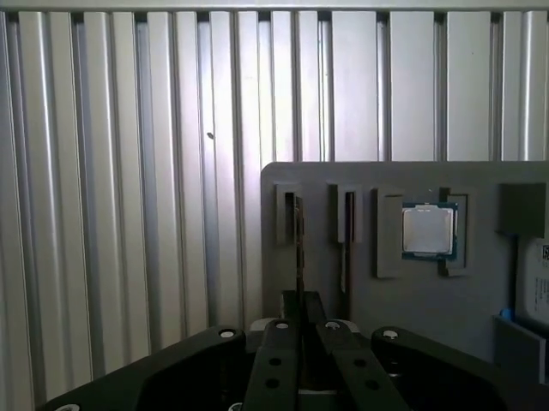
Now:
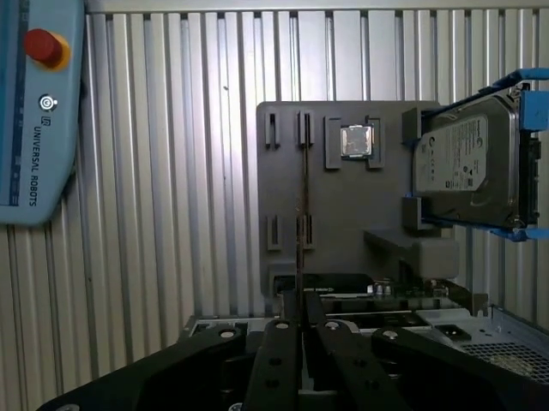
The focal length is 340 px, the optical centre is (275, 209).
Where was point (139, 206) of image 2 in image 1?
[67, 330]
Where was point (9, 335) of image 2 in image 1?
out of view
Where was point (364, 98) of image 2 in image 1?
[437, 156]
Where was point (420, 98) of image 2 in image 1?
[527, 156]
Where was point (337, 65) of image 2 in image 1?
[395, 101]
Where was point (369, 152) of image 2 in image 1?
[448, 251]
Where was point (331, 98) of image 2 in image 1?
[384, 156]
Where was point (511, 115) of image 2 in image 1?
out of view
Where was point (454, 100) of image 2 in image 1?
out of view
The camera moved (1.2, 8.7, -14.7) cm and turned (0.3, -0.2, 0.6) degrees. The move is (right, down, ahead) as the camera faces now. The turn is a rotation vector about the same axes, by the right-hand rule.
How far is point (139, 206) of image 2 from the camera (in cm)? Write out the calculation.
Match in image 1: (67, 330)
Lens distortion: small
Corrected for the turn = (67, 330) rotated by (-0.3, 0.2, -0.6) degrees = (70, 334)
Disparity in y = 334 - 206 = 128 px
Pixels from centre = 334 - 209 = 125 px
Depth = (focal length × move down - pixels from centre × move ahead) / disparity = (340 × 8.7 - 125 × (-14.7)) / 128 = (2958 - (-1837.5)) / 128 = 4795.5 / 128 = 37.5 cm
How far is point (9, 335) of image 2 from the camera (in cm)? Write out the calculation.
Match in image 1: out of view, so can't triangulate
Estimated depth ≈ 37.4 cm
